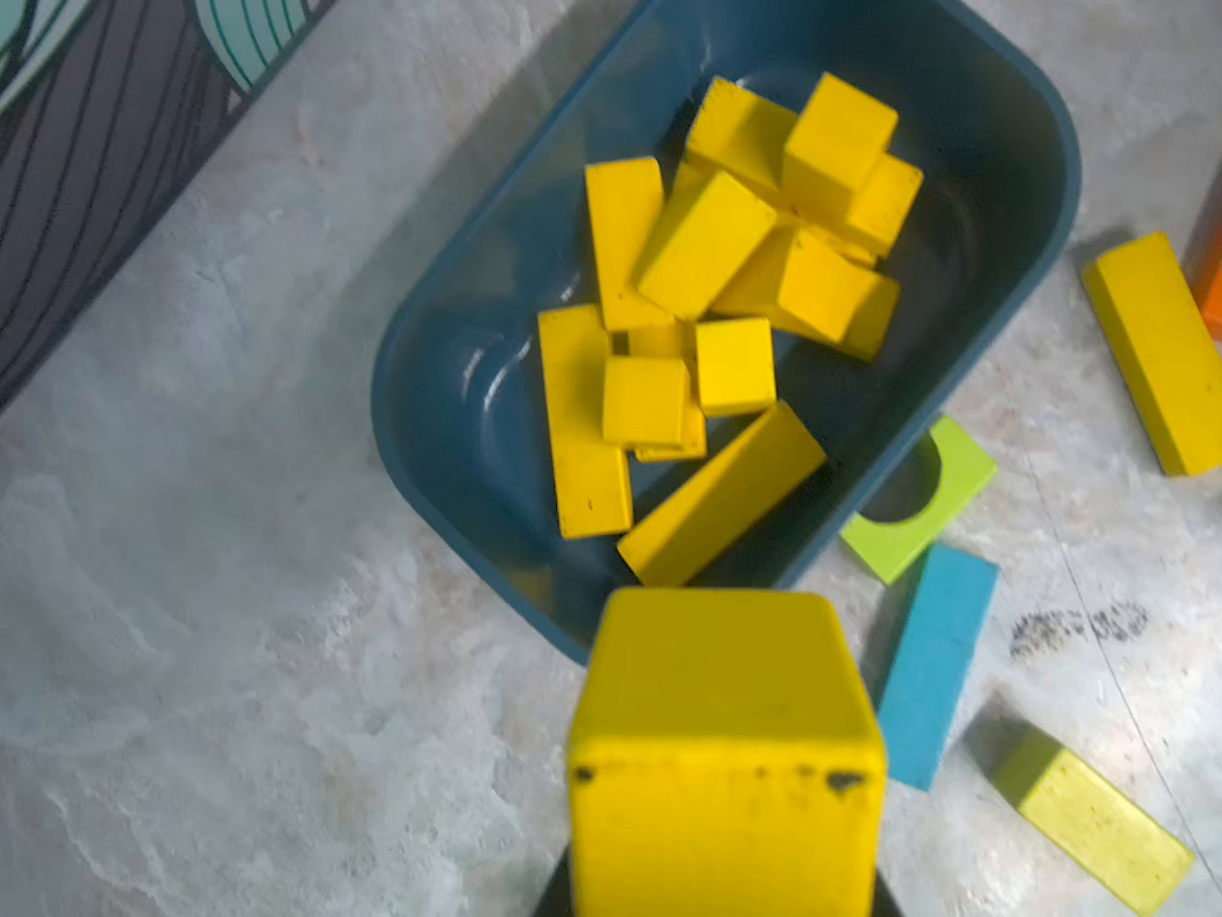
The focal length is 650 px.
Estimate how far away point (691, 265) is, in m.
0.253
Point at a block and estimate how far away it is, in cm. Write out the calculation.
Pixel: (1160, 343)
Endpoints: (1119, 247), (1215, 467)
Size in pixels = sqrt((1215 - 1119)^2 + (467 - 247)^2) = 240 px
Physical size: about 9.0 cm
Distance from the camera = focal length * physical size / size in pixels = 650 * 9.0 / 240 = 24.4 cm
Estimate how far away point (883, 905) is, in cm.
6.9
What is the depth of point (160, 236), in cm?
30.8
